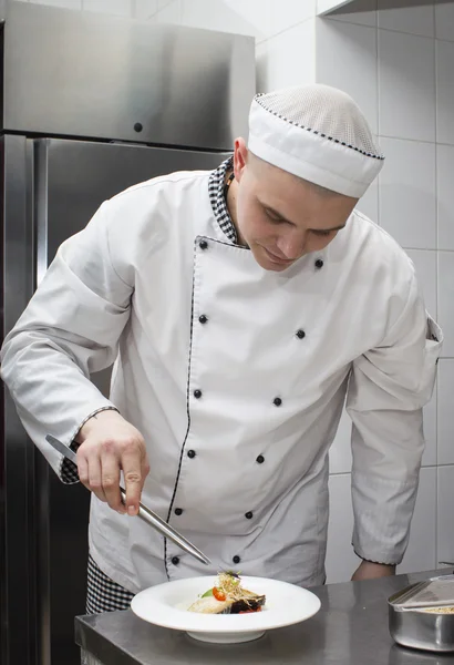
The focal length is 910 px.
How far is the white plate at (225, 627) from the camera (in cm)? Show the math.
Opposite edges: (130, 607), (321, 607)
Physical size: about 24.4 cm
Apparent size = 321 - 130 = 191 px
Distance = focal length * physical size / apparent size = 910 * 24.4 / 191 = 116.3 cm
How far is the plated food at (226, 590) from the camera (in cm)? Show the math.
Opposite edges: (191, 604), (264, 603)
Physical size: about 9.8 cm
Apparent size = sqrt((264 - 191)^2 + (604 - 603)^2) = 73 px
Distance = focal length * physical size / apparent size = 910 * 9.8 / 73 = 122.2 cm
